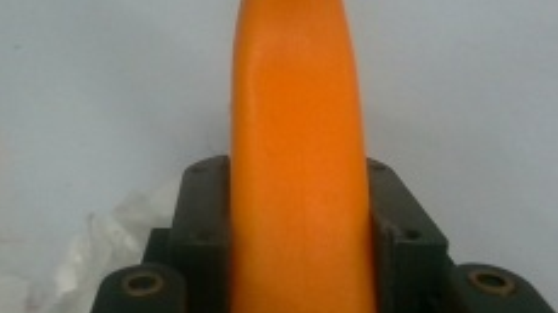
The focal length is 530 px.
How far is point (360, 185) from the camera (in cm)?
8.8
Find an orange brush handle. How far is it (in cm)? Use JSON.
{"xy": [304, 311], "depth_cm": 7.9}
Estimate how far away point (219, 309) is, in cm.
7.9
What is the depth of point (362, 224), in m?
0.09
